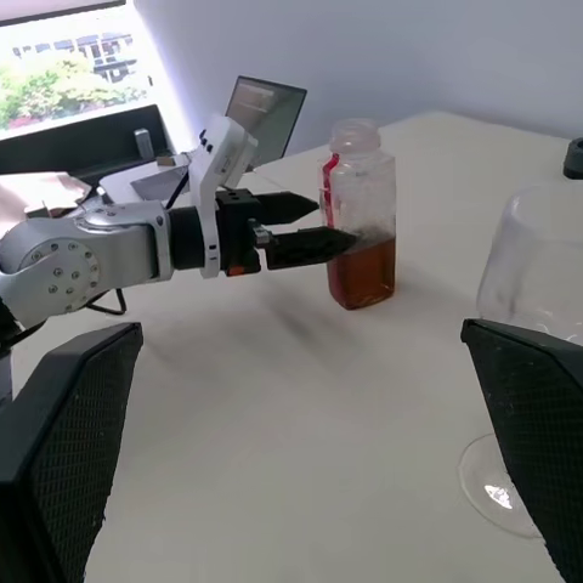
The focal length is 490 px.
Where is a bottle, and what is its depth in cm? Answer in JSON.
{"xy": [360, 173], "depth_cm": 34.4}
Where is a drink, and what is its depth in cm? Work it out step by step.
Position in the image: (362, 276)
Edge pixels: (329, 288), (394, 267)
Apparent span = √((394 − 329)² + (288 − 267)²) = 68 px
Real span ≈ 5.8 cm
Distance = focal length × real span / apparent span = 490 × 5.8 / 68 = 41.8 cm
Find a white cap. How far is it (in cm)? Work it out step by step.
Position in the image: (354, 136)
Edge pixels: (332, 136), (379, 136)
Apparent span = 379 − 332 = 47 px
Real span ≈ 3.4 cm
Distance = focal length × real span / apparent span = 490 × 3.4 / 47 = 35.4 cm
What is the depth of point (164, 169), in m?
1.071
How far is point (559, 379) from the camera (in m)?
0.073
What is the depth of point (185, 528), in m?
0.289
